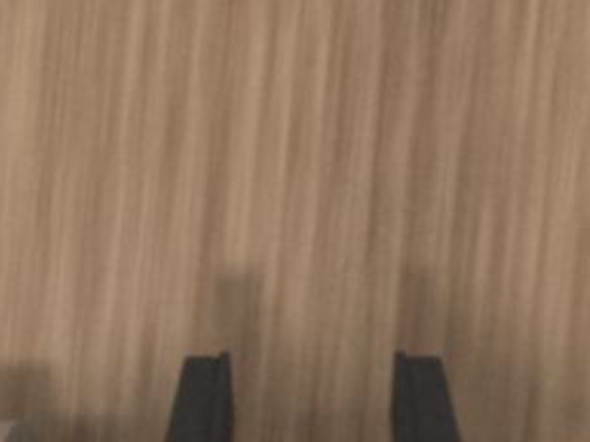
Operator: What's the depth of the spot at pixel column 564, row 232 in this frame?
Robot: about 18.1 centimetres
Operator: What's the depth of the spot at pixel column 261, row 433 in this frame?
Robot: about 17.9 centimetres
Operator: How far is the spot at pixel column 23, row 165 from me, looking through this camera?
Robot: about 18.0 centimetres
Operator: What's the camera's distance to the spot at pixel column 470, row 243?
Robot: about 18.1 centimetres
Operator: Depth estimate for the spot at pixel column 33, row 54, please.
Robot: about 18.1 centimetres
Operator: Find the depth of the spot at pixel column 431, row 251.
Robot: about 18.0 centimetres
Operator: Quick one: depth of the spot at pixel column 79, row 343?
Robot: about 17.9 centimetres
